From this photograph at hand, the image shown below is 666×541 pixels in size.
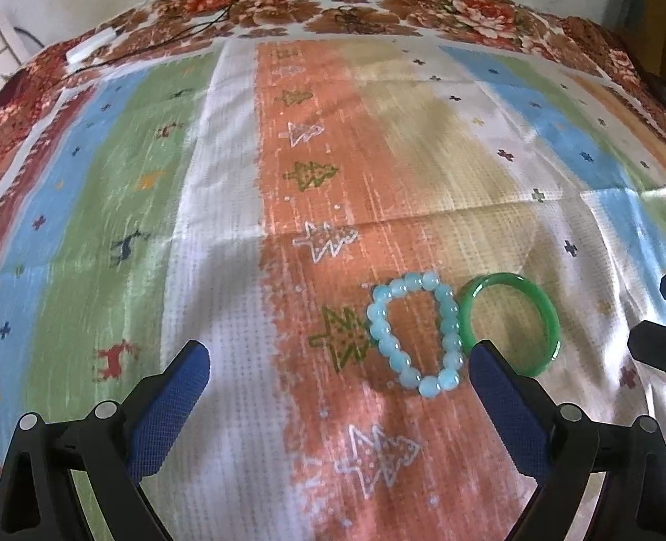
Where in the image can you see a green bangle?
[543,308]

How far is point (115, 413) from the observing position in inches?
2.53

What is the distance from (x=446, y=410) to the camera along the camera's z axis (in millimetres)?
150

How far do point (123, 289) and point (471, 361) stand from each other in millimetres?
201

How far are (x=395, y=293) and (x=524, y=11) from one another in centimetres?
95.0

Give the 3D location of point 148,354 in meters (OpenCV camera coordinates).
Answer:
(-0.104, 0.048, 0.157)

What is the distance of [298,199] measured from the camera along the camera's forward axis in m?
0.23

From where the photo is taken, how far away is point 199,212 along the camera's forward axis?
0.717ft

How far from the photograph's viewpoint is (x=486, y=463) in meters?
0.13

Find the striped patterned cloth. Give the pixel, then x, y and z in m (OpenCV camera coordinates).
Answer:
(123,203), at (-0.173, -0.053, 0.222)

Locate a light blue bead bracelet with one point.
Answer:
[415,334]

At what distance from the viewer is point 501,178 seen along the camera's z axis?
246mm

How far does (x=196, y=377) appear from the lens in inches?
3.96

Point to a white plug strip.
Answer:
(92, 45)

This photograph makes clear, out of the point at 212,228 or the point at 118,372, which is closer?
the point at 118,372

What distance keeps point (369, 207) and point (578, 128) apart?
0.37m

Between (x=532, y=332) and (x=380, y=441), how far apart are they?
0.379ft

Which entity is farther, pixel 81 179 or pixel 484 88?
pixel 484 88

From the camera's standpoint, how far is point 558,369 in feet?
0.52

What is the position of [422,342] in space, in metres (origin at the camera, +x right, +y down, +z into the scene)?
(0.049, 0.040, 0.170)

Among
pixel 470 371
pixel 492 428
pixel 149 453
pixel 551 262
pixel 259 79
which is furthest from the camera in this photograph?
pixel 259 79
